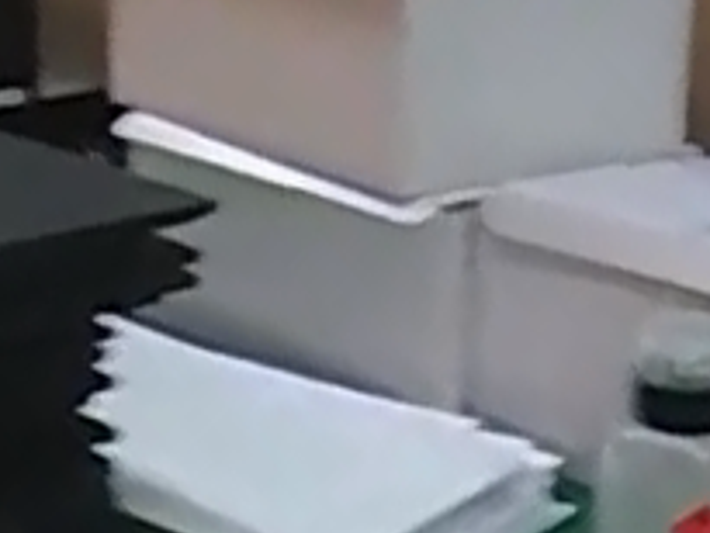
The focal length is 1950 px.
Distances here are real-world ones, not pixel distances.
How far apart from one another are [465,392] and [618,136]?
167 mm

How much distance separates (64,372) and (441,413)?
221 mm

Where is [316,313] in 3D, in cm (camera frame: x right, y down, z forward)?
(-1.8, 2.2, 92.1)

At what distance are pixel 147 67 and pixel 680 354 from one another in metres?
0.422

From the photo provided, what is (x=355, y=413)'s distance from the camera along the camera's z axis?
903mm

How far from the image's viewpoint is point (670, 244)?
2.709 ft

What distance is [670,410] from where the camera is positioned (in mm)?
731

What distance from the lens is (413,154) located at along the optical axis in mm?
922

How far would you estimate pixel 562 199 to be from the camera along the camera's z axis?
2.803 feet

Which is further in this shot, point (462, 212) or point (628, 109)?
point (628, 109)

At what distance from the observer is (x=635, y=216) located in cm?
83.9

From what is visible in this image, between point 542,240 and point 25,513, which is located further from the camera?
point 542,240

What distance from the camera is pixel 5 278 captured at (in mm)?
690

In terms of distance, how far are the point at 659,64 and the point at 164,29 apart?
263mm

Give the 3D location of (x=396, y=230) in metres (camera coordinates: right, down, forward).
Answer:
(0.019, -0.016, 0.883)

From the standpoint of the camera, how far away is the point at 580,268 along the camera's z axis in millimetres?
854

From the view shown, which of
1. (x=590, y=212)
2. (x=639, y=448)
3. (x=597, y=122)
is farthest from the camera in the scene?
(x=597, y=122)

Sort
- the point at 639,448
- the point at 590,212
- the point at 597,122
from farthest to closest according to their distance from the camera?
1. the point at 597,122
2. the point at 590,212
3. the point at 639,448

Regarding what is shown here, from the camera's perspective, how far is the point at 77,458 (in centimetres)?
76.6

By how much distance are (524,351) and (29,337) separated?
0.263 m

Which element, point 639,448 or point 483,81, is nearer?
point 639,448

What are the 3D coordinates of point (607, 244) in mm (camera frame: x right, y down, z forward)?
(110, -10, 844)

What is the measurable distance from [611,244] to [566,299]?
38mm
